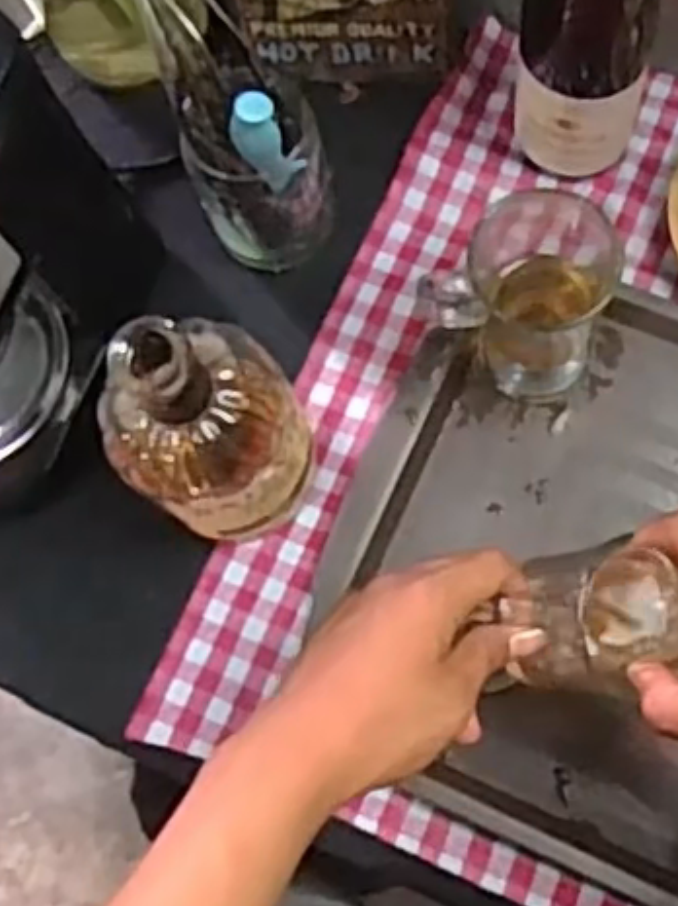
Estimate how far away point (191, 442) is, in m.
0.554
